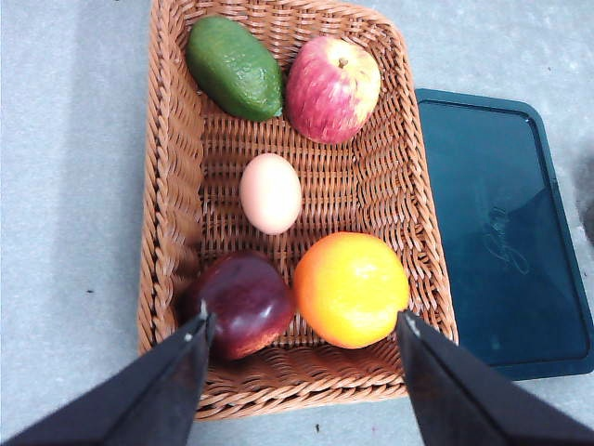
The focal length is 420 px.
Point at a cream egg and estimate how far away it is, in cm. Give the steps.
Location: (270, 191)
Edges: (271, 153), (271, 234)
Size in pixels = 234 - 153 = 81 px
Physical size: about 5.9 cm
Depth = focal length * physical size / size in pixels = 420 * 5.9 / 81 = 30.6 cm
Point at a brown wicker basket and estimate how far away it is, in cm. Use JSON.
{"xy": [167, 186], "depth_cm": 25.7}
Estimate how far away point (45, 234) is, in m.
0.288
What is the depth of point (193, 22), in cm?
31.8
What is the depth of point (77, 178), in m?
0.305
